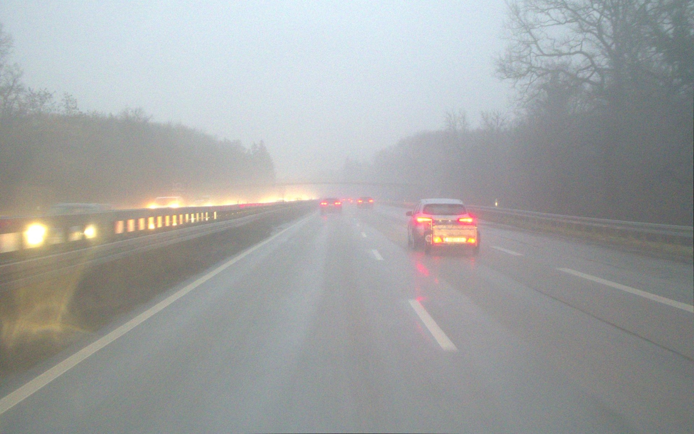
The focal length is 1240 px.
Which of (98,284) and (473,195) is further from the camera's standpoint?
(473,195)

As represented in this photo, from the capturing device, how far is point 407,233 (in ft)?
105

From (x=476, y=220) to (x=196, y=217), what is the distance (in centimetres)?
762

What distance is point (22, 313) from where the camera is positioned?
14033 mm

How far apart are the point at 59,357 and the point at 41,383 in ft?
5.26

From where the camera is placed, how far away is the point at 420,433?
316 inches

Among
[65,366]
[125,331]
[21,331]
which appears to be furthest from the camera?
[125,331]

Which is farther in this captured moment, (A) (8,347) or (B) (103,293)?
(B) (103,293)

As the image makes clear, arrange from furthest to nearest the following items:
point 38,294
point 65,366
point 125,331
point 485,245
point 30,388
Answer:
point 485,245
point 38,294
point 125,331
point 65,366
point 30,388

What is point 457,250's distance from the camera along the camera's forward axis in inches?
1253

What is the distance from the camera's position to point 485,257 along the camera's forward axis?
105 ft

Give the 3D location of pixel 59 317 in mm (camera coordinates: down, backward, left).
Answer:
(1181, -14032, 3231)

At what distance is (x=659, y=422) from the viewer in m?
8.60

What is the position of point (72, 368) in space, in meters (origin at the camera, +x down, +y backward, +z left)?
(1.34, -10.71, 2.35)

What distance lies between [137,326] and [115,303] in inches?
76.1

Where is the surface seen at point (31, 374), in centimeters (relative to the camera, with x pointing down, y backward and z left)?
(136, -1053, 266)

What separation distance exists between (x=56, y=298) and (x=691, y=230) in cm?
1879

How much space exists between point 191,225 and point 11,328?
19.8 metres

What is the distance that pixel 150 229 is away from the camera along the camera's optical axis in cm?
2532

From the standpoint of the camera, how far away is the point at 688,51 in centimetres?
5924

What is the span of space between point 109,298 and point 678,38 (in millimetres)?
47345

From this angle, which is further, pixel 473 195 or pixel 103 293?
pixel 473 195

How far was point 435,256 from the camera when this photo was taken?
105 feet
